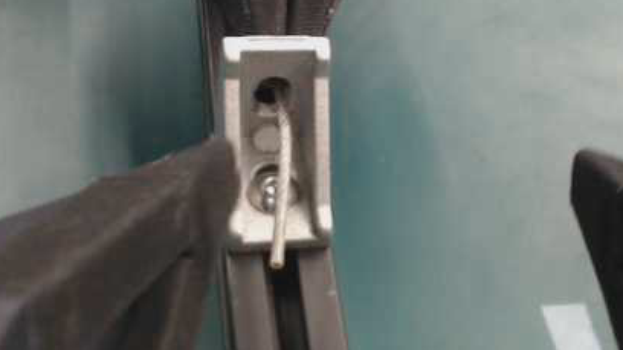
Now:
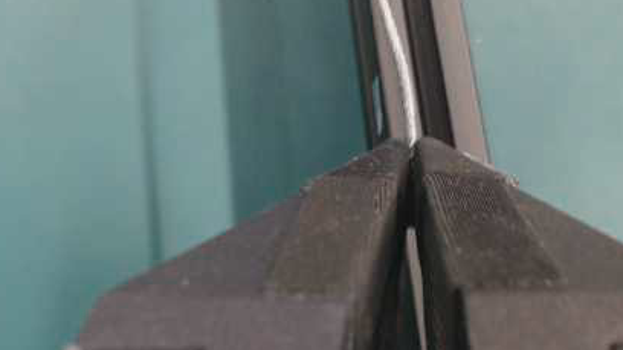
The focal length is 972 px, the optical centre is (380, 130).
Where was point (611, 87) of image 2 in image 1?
out of view
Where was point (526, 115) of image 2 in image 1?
out of view
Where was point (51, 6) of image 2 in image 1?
out of view
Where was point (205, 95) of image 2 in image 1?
out of view
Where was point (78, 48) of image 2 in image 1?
out of view
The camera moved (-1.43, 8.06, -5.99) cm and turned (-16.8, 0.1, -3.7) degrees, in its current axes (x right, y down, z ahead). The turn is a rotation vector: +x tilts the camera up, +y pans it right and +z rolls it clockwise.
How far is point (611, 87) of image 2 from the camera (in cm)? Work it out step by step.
Same point in image 1: out of view, so can't triangulate
Depth ≈ 24.2 cm
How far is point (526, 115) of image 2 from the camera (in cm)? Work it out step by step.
Same point in image 1: out of view, so can't triangulate
Depth ≈ 23.4 cm
